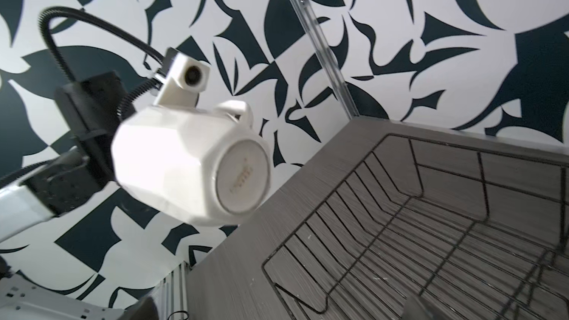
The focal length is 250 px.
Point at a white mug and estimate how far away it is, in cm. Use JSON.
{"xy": [193, 164], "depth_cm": 14.4}
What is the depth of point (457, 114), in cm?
56.2
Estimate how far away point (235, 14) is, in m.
0.70
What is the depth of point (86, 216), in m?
0.68
